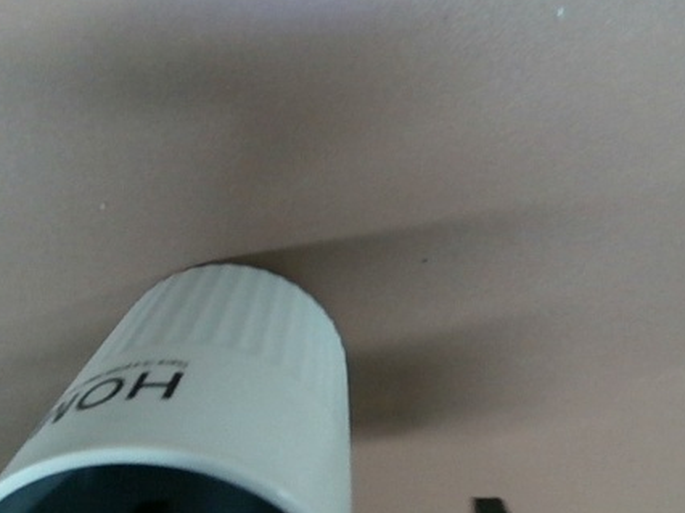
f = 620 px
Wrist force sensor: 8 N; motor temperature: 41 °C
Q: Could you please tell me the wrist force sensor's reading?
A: 8 N
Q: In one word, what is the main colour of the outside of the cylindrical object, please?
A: White
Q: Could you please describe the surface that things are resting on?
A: Plain brownish-beige surface
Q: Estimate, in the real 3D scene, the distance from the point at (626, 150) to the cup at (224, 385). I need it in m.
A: 0.134
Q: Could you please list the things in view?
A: White ribbed cup-like container, small dark object
